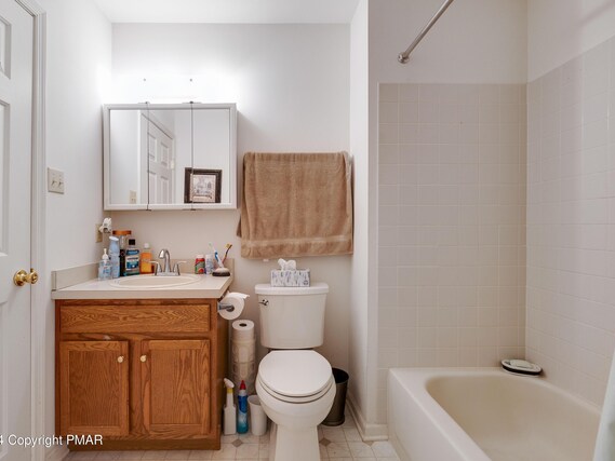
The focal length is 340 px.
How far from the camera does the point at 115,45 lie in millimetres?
2166

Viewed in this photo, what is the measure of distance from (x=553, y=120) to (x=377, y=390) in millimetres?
1570

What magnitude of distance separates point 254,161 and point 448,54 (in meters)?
1.21

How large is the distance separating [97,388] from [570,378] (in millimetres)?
2147

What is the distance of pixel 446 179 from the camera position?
1737 millimetres

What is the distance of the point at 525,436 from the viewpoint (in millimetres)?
1536

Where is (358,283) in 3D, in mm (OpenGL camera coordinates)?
(299, -312, -1989)

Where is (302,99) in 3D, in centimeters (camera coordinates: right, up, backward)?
(-4, 85, -220)

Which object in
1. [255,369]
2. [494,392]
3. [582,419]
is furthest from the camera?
[255,369]

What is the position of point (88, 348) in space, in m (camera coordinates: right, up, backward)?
(-1.02, -0.55, -1.58)

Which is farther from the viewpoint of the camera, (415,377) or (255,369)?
(255,369)

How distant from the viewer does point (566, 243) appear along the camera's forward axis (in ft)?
4.93

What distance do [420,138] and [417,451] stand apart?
1.43 m

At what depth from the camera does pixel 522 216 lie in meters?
1.75

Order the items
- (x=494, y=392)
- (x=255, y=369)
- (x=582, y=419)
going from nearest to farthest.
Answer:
(x=582, y=419) < (x=494, y=392) < (x=255, y=369)

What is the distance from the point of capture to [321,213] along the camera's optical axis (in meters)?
2.11

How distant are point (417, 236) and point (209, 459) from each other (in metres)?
1.48

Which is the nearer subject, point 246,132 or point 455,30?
point 455,30

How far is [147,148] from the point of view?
2.07 meters

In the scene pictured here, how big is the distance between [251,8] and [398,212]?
151 cm

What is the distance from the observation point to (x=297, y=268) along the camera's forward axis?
7.17 feet

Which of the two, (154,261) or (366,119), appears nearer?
(366,119)

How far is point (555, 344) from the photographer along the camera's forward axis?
1.56 meters
